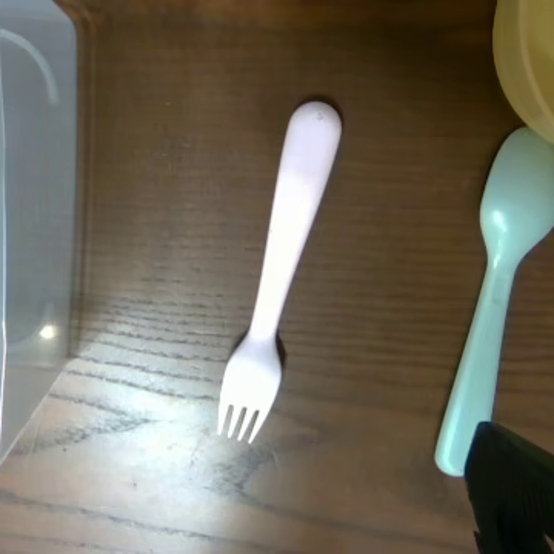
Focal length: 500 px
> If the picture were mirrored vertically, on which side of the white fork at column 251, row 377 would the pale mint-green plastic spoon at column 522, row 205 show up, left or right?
Right.
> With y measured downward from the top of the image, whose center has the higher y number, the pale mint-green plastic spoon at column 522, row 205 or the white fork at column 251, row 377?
The white fork.
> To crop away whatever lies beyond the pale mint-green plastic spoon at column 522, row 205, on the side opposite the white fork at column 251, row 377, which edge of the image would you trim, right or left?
Right.
